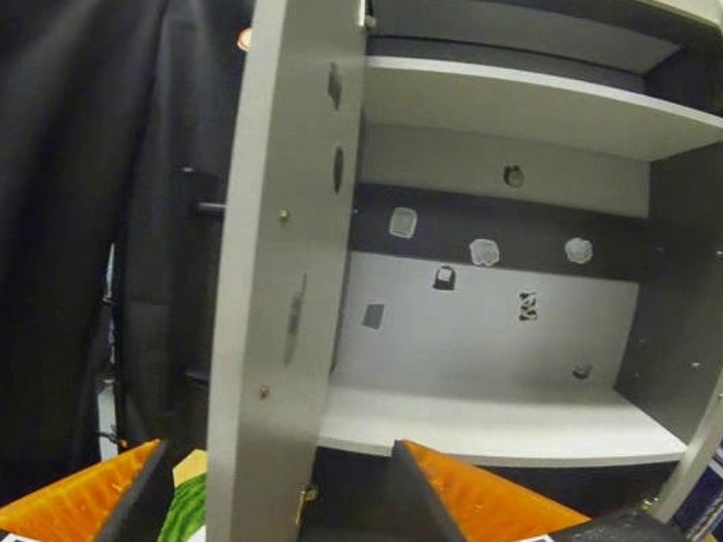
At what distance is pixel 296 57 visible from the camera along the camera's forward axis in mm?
166

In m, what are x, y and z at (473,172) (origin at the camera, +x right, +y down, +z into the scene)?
(0.178, -0.171, 0.658)

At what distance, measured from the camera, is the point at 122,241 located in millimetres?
655

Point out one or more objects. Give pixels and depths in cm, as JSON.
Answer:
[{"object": "cabinet", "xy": [506, 423], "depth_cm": 51.9}]

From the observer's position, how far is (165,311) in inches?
28.00

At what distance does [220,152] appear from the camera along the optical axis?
2.318 ft

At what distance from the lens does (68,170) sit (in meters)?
0.500

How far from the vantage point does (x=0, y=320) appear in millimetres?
412

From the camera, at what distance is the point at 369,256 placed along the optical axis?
2.273 ft

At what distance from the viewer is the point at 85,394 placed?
1.987 feet

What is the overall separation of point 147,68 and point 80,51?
0.538 ft

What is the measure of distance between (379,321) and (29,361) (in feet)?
1.748

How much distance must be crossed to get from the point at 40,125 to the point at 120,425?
2.127ft

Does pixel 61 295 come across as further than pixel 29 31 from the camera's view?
Yes

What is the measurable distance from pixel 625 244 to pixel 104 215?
0.827 metres

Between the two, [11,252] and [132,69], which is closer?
[11,252]

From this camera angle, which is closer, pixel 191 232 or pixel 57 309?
pixel 57 309

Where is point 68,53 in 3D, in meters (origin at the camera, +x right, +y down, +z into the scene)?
(-0.387, -0.343, 0.437)
